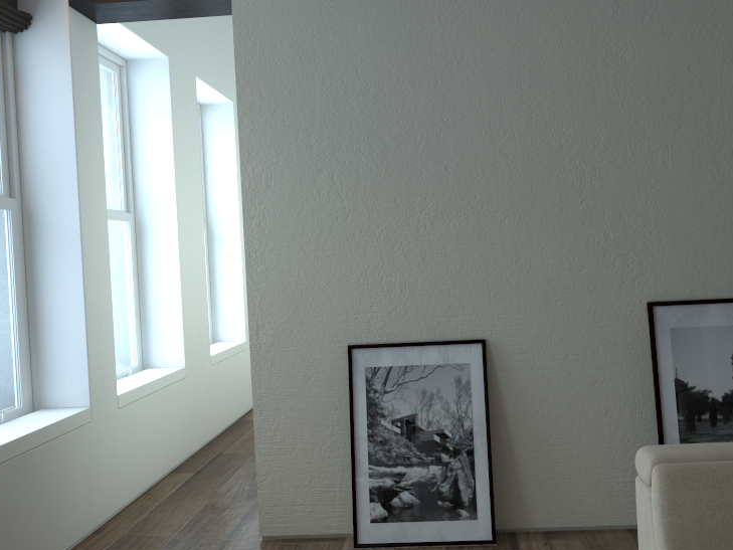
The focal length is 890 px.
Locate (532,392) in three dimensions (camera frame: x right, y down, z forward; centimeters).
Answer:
(84, 59, 449)

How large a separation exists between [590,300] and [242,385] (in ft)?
15.7

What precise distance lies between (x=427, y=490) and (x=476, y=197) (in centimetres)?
148

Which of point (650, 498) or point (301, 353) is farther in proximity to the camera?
point (301, 353)

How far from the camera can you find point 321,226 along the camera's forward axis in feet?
15.0

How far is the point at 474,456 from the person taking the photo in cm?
440

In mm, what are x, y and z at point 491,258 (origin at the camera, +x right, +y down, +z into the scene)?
(630, -81, 4486)

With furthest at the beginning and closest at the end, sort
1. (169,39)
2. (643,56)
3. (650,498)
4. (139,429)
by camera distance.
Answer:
(169,39), (139,429), (643,56), (650,498)

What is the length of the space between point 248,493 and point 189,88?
336 cm

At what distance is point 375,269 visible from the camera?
179 inches

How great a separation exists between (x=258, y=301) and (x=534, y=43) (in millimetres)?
1909

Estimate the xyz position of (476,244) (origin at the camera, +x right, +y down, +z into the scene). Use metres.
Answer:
(0.55, -0.15, 4.49)

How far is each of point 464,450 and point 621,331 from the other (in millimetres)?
992

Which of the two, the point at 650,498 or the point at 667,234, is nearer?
the point at 650,498

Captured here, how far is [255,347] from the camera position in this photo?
15.1ft

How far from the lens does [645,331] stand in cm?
442

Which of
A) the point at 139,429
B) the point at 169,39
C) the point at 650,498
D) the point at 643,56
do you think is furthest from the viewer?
the point at 169,39

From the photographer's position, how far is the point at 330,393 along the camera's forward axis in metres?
4.58

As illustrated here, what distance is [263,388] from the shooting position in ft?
15.1

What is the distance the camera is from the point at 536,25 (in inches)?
175

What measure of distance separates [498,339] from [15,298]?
102 inches

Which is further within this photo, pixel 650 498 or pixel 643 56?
pixel 643 56

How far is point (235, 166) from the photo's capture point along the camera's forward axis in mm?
8720
